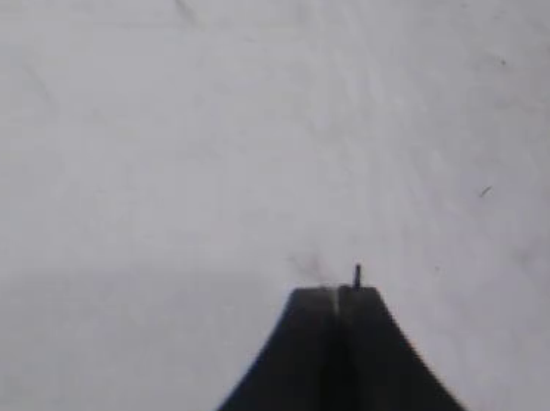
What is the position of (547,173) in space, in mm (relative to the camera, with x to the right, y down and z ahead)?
(101, -12, 263)

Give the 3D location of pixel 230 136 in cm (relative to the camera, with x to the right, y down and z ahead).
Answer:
(-1.5, -2.3, 24.1)

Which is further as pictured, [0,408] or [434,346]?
[434,346]

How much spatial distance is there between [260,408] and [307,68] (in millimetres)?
196

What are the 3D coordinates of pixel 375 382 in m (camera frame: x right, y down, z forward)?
(0.012, 0.021, 0.088)

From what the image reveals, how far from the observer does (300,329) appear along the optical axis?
0.101 meters

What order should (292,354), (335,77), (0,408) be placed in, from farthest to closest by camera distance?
(335,77) > (0,408) > (292,354)

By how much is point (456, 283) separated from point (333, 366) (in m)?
0.133

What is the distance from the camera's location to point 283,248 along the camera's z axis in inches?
8.77

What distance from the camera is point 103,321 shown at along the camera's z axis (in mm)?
200

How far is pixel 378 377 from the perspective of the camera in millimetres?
89

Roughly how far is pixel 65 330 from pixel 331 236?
82 millimetres

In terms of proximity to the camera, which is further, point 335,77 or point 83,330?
point 335,77

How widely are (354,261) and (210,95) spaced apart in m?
0.077

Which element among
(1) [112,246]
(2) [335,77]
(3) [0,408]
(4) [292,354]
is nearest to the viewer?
(4) [292,354]

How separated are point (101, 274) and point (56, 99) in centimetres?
6.4

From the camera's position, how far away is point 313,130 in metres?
0.250

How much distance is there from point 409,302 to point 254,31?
117 mm

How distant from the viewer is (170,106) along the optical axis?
0.243m

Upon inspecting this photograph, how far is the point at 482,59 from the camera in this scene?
28.9 centimetres

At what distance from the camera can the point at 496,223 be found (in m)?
0.245

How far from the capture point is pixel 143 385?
0.194 metres

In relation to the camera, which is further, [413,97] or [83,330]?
[413,97]
